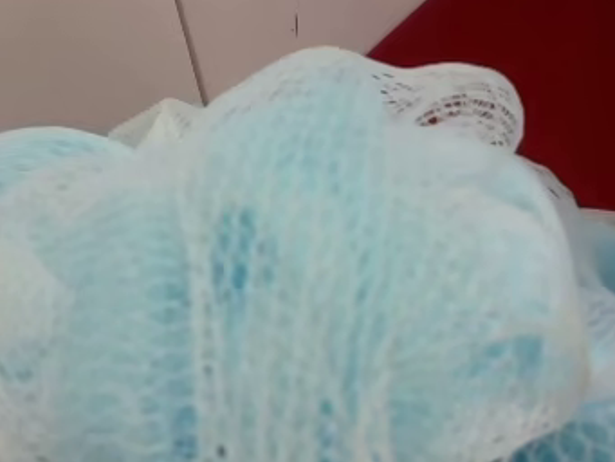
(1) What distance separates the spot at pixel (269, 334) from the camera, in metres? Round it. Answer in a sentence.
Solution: The camera sees the spot at pixel (269, 334) at a depth of 0.08 metres.
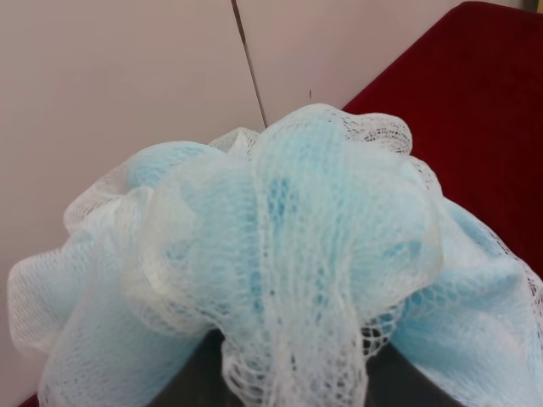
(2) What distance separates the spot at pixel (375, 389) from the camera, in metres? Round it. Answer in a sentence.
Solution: The camera sees the spot at pixel (375, 389) at a depth of 0.08 metres.
